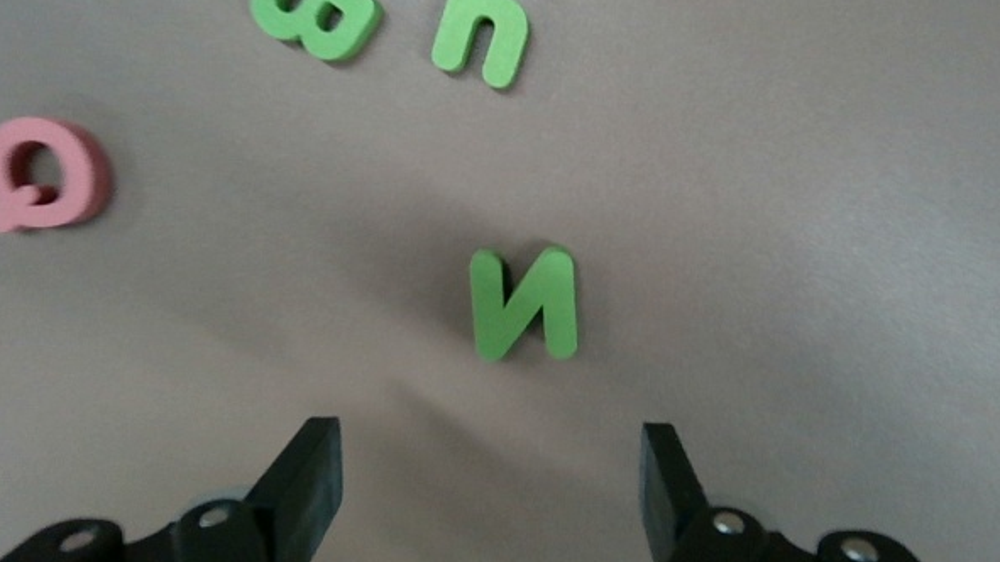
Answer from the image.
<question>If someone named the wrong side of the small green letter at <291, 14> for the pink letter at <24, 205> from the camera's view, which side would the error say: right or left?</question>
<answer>right</answer>
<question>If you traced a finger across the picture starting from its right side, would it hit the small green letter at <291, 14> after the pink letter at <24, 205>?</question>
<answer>no</answer>
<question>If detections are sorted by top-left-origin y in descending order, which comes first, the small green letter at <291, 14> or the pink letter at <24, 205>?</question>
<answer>the pink letter</answer>
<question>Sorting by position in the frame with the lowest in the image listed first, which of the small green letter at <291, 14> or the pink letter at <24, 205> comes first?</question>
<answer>the pink letter</answer>
